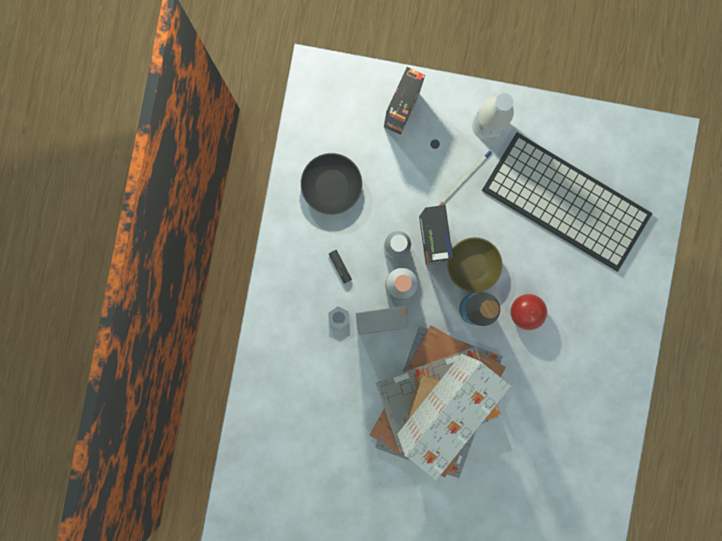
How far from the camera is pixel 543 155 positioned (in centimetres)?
202.9

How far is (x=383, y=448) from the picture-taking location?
2.01m

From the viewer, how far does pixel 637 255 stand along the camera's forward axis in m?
2.04

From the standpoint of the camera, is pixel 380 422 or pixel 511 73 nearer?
pixel 380 422

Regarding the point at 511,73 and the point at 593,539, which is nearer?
the point at 593,539

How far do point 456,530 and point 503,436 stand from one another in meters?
0.20

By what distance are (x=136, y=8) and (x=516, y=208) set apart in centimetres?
146.6

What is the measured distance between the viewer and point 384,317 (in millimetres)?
1848

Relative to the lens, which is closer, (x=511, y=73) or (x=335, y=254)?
(x=335, y=254)

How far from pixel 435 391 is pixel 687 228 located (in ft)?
4.58

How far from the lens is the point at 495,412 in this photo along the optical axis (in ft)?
6.50

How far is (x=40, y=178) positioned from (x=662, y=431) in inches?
73.34

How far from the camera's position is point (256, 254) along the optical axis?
6.667 ft

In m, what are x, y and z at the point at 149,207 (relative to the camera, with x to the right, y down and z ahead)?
(-0.398, -0.119, 2.008)

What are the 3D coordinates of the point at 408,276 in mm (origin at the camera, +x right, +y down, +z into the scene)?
(83, 11, 1895)

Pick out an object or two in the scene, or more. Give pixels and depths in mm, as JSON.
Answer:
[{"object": "bowl", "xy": [474, 264], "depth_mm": 2031}, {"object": "bottle", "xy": [397, 245], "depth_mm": 1912}]

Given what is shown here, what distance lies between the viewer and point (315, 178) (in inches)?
80.01

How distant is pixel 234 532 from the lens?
2013mm
